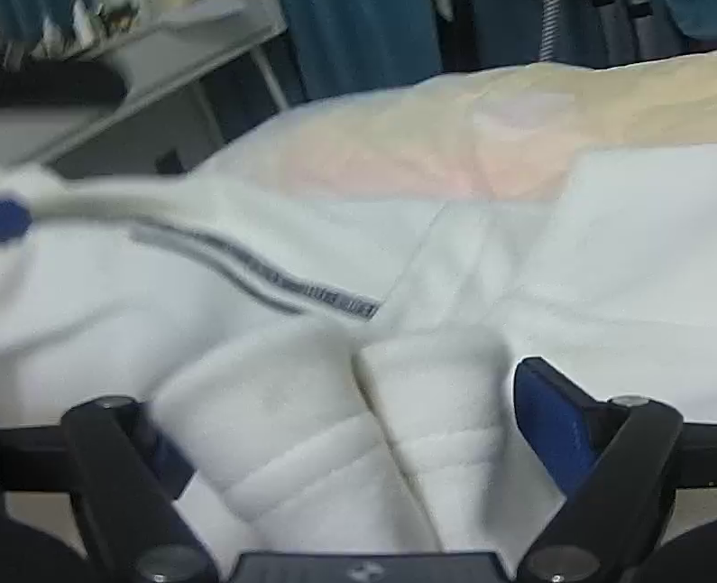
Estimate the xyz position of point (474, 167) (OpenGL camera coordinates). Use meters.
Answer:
(0.075, 0.079, -0.422)

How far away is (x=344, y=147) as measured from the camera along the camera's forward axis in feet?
1.713

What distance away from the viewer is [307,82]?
1.903m

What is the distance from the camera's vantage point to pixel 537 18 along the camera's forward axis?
141.1 cm

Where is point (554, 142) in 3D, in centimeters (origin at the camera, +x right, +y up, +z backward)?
(12.6, 9.5, -41.5)

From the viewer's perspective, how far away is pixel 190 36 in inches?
57.87

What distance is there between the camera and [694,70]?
422 millimetres

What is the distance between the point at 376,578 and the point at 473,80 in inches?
20.34

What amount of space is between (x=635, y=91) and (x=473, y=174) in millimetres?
140

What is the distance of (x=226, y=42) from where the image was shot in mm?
1560

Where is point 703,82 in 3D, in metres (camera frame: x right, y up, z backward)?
(0.241, 0.140, -0.409)

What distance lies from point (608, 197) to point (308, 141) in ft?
1.163

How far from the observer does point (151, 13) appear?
1692 millimetres

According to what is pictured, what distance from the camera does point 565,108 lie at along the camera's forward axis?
44.2 centimetres

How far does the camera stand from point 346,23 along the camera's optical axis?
1742 mm
